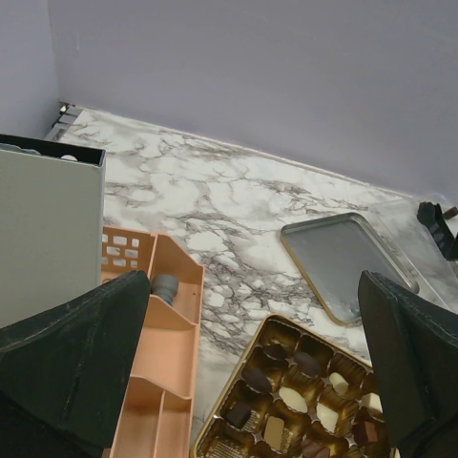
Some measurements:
gap between jaw tips and the peach organizer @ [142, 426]?

My estimate: 11.2 inches.

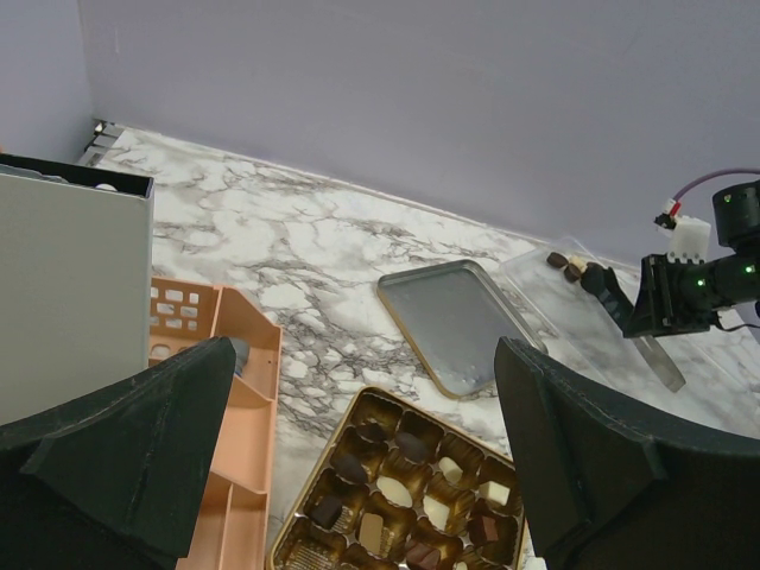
gap between jaw tips and the orange basket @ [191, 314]?

My estimate: 13.1 inches.

